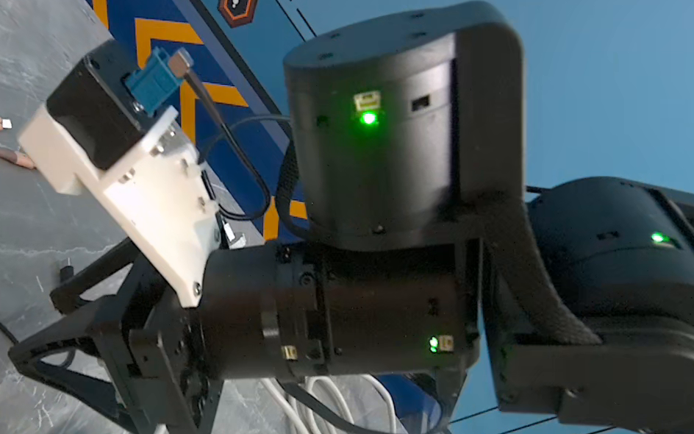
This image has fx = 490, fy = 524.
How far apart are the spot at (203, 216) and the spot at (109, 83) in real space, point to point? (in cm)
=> 6.4 centimetres
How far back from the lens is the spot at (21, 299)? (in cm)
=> 27.3 centimetres
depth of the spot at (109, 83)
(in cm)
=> 16.7 centimetres
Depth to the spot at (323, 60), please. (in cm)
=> 16.2 centimetres
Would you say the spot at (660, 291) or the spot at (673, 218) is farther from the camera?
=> the spot at (673, 218)
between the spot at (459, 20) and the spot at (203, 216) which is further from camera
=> the spot at (203, 216)
